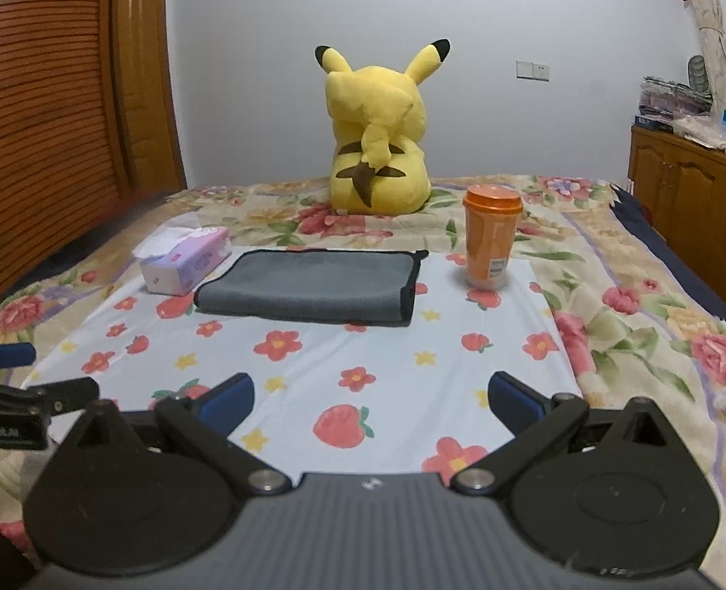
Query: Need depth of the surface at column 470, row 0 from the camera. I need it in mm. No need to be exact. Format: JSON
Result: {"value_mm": 1193}
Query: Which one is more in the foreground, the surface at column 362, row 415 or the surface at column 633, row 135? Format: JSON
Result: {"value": "surface at column 362, row 415"}
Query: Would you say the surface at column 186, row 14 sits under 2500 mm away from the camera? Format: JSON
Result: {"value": true}
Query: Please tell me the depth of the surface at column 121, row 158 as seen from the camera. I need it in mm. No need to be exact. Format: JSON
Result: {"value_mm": 865}
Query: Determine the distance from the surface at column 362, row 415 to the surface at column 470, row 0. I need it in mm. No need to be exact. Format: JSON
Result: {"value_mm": 1816}
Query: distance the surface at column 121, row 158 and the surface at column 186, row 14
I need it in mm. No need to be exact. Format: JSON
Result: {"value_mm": 1317}
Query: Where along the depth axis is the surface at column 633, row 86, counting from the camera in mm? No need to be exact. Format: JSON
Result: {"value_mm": 1187}
